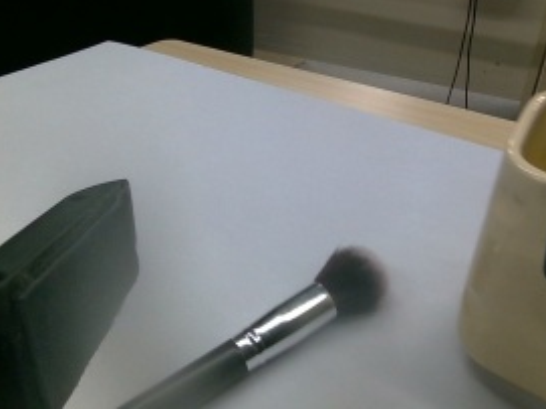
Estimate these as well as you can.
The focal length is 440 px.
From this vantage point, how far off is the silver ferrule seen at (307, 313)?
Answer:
Its depth is about 21 cm.
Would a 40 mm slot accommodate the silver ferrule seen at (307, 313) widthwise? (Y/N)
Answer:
Y
